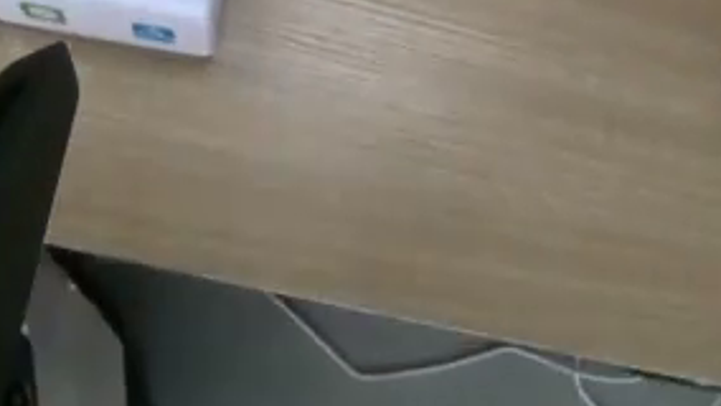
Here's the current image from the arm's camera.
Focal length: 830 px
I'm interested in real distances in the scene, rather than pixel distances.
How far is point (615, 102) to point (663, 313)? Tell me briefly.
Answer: Best guess: 3.9 in.
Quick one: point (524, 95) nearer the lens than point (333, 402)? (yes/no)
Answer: yes
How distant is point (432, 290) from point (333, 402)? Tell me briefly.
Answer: That's roughly 30.0 in.
